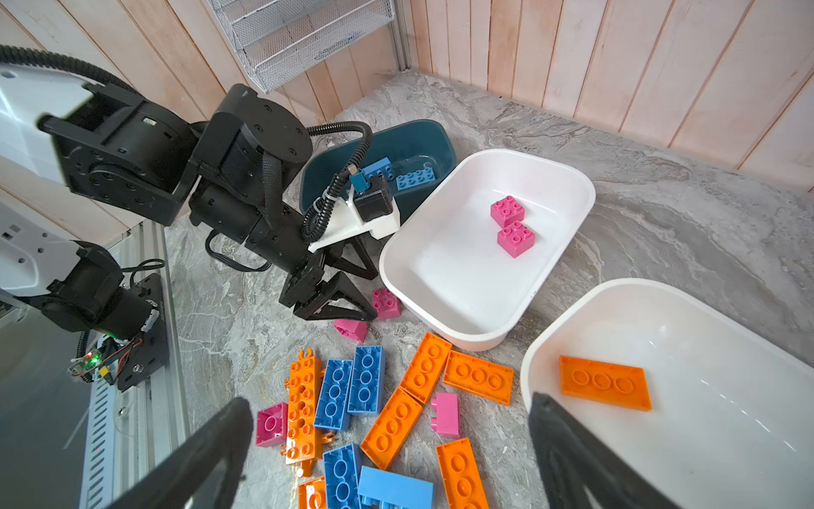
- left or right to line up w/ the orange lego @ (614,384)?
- For the orange lego @ (614,384), it's right.
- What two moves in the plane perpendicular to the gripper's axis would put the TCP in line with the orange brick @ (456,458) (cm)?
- The gripper should go 6.4 cm to the right and 18.5 cm down.
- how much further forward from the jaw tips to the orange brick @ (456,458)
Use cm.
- About 8.6 cm, forward only.
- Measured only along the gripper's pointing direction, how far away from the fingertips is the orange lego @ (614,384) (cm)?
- About 10.8 cm along the axis.
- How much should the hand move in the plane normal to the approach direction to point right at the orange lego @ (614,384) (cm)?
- The sideways and vertical offset from the gripper's axis to the orange lego @ (614,384) is 20.1 cm to the right and 12.3 cm down.
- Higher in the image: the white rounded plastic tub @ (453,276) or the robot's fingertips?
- In the image, the white rounded plastic tub @ (453,276) appears higher than the robot's fingertips.
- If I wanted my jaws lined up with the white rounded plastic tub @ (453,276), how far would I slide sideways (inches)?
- 3.5 in to the right.
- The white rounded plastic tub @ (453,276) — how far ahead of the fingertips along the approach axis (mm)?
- I'd say 251 mm.
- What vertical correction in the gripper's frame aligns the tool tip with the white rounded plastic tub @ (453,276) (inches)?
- Move the gripper 4.3 in down.
